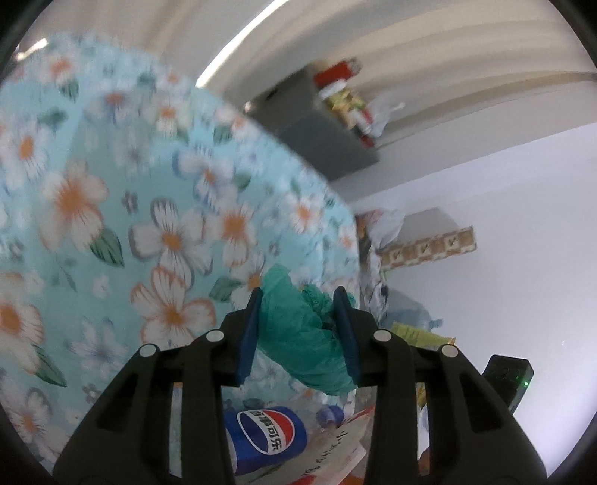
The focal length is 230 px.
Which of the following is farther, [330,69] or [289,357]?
[330,69]

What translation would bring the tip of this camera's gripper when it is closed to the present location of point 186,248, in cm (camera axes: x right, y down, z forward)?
(-9.6, -2.5, 4.9)

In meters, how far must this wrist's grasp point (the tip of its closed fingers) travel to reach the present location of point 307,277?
0.16

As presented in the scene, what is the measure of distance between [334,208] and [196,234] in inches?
11.06

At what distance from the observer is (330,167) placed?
3.631 ft

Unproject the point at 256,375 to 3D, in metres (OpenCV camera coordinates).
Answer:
(-0.042, 0.137, 0.197)

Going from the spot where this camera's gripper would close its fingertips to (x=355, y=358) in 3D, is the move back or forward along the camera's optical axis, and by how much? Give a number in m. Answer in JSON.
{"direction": "back", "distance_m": 0.057}

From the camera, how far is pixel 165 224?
6.66 inches

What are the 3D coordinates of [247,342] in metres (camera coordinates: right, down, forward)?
(-0.020, 0.041, 0.082)

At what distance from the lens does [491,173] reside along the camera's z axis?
0.96 m

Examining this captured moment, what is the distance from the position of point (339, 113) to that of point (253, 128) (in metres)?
0.66

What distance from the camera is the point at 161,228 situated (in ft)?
0.54

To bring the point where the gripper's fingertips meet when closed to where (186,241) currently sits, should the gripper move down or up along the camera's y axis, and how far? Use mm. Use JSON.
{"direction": "up", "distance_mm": 32}

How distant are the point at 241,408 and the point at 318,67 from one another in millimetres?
1100

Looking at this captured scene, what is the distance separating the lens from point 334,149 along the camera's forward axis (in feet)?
3.11

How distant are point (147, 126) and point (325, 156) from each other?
0.92 meters

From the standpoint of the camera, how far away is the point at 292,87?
30.40 inches

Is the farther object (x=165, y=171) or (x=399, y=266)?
(x=399, y=266)

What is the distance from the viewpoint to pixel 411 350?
6.7 centimetres

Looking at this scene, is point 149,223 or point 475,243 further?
point 475,243

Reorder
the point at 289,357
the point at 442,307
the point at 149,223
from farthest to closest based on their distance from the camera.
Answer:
the point at 442,307
the point at 149,223
the point at 289,357

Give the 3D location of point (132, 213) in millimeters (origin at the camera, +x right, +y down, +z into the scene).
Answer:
(-132, -19, 147)

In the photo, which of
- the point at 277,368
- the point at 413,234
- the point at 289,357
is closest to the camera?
the point at 289,357

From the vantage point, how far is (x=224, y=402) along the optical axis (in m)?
0.16

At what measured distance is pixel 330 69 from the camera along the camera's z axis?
2.356 feet

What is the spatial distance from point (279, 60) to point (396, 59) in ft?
1.83

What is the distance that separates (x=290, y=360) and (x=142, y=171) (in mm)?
184
